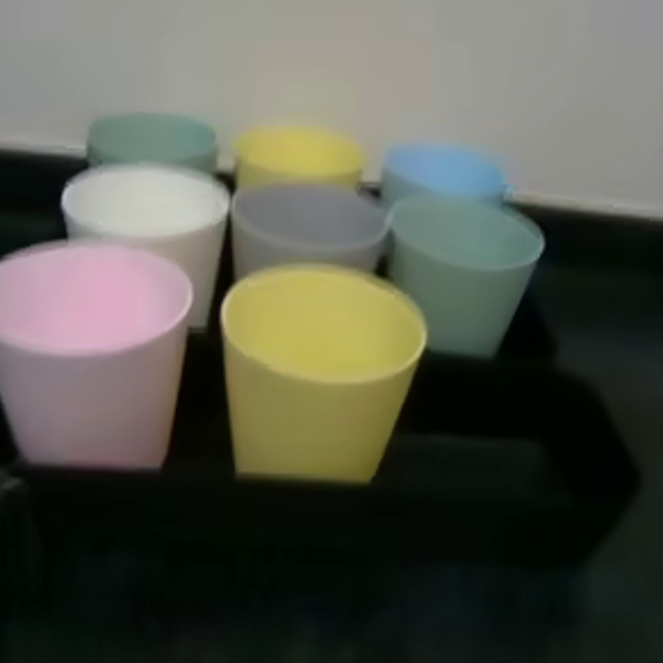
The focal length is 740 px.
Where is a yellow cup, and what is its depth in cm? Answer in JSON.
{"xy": [324, 326], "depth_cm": 30.3}
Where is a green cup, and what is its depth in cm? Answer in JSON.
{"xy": [461, 295], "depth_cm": 35.3}
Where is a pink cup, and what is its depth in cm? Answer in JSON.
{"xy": [80, 304], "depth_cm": 29.8}
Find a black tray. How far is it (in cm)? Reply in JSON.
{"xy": [502, 497], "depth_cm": 27.9}
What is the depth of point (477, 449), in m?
0.359
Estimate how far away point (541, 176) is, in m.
0.563
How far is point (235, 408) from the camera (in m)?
0.279
